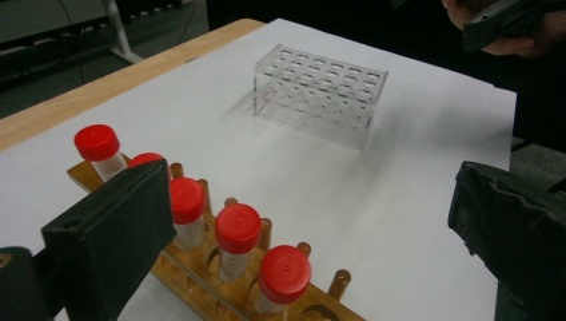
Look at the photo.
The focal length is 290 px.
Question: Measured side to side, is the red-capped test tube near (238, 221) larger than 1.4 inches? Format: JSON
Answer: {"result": false}

